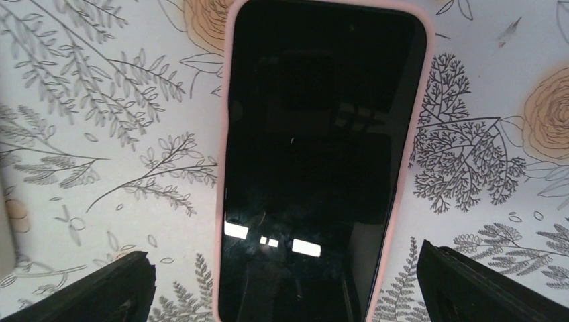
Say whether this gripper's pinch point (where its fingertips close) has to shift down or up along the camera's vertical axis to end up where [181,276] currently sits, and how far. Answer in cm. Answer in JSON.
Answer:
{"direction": "down", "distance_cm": 2.2}

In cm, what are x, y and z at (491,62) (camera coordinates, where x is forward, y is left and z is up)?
(11.5, -8.3, 4.1)

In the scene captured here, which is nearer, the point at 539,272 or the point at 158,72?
the point at 158,72

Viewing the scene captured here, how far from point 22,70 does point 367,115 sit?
143mm

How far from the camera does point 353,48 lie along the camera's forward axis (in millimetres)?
109

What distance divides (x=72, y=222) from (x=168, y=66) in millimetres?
89

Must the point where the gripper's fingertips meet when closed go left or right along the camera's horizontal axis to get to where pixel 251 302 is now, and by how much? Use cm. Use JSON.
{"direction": "left", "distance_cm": 1.9}

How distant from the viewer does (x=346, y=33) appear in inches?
4.23

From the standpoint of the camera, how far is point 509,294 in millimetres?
62

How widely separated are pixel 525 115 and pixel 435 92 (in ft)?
0.13

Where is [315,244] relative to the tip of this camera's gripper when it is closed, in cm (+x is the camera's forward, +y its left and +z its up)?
(4.1, -1.2, -0.4)

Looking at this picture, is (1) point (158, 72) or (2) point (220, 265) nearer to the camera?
(1) point (158, 72)

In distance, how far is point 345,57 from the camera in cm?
11.0

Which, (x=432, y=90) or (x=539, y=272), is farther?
(x=539, y=272)

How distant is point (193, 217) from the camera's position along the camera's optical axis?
13.5 centimetres

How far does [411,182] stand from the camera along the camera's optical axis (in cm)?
12.9

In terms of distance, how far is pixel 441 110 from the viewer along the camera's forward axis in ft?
0.40

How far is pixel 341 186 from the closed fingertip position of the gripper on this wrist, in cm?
4.6

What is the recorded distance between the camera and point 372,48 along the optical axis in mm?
109

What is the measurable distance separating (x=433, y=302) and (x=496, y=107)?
0.08 metres

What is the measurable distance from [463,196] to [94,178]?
169mm

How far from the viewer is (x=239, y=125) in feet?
0.39

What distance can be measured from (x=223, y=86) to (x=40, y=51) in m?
0.07

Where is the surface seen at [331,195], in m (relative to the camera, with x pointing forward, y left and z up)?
(0.128, -0.020, -0.014)

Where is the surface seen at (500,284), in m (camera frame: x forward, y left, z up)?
(0.067, -0.050, -0.028)
